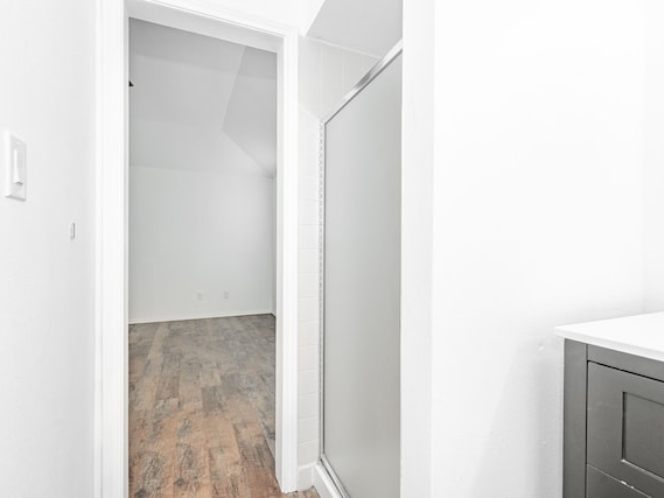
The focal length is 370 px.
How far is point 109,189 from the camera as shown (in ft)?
4.55

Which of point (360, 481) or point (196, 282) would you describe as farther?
point (196, 282)

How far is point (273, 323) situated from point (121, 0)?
14.1 ft

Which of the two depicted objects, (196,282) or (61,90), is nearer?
(61,90)

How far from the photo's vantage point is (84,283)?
1.22 metres

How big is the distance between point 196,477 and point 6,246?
159cm

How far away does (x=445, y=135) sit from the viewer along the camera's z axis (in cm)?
78

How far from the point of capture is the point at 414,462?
851 millimetres

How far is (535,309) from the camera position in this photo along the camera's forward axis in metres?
0.90

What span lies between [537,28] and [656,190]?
554mm

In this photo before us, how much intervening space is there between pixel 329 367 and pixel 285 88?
1.30 m

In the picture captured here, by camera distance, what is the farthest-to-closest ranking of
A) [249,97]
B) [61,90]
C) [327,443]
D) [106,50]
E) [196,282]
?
[196,282], [249,97], [327,443], [106,50], [61,90]

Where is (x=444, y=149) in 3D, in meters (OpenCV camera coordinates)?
(0.24, -0.21, 0.78)

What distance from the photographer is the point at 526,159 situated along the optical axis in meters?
0.88

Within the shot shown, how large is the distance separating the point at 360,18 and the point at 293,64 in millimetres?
347

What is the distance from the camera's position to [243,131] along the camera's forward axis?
14.7 ft

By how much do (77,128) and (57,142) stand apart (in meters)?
0.23

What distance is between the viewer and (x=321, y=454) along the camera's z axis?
1770 mm

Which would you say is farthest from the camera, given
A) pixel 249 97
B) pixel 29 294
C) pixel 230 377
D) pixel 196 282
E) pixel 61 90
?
pixel 196 282

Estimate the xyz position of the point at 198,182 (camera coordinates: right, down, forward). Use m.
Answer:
(-1.95, -0.98, 5.43)

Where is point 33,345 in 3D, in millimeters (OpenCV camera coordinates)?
(-606, 197, 760)

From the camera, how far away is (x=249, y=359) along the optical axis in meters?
3.59
